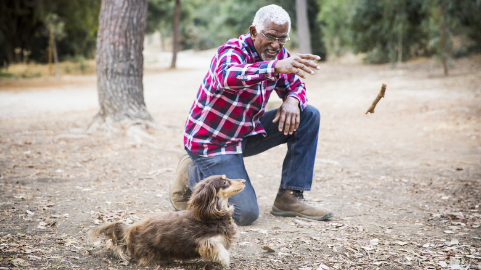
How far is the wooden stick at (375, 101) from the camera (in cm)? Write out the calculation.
Edges: (385, 83), (367, 114)
True span ~ 32.6 cm
Span in pixels = sqrt((385 - 367)**2 + (114 - 83)**2) = 36 px
Focal length ~ 390 px
Distance = focal length * true span / span in pixels = 390 * 32.6 / 36 = 353.2 cm
